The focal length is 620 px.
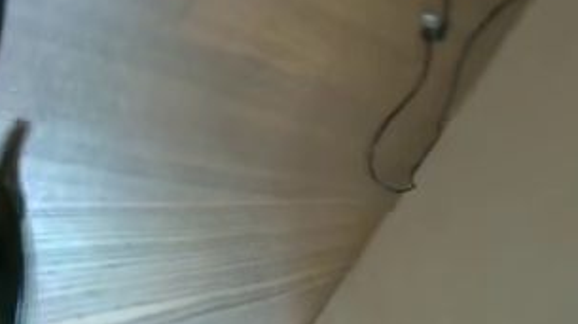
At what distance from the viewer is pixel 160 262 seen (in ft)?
1.605

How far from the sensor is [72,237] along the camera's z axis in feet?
1.323

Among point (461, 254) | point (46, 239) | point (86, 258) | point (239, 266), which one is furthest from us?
point (461, 254)

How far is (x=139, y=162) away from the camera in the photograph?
0.403 metres

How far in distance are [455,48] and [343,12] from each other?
8.62 inches

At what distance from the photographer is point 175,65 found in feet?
1.232

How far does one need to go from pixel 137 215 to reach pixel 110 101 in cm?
10.5

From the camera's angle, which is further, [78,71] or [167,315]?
[167,315]

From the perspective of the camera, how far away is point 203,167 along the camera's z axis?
45.6cm

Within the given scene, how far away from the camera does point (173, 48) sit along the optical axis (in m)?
0.366

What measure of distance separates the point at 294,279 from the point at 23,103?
43.9 cm

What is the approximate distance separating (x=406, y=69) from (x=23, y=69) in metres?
0.367

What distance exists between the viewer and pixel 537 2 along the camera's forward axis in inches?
27.77

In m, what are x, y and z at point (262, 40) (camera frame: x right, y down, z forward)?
(-0.016, -0.080, 0.417)

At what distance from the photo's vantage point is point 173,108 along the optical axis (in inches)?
15.61

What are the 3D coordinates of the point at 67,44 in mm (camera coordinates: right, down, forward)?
(-108, -57, 317)

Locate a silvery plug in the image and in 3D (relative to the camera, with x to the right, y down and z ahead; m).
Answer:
(431, 27), at (0.133, -0.125, 0.568)

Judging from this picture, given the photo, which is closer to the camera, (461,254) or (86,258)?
(86,258)
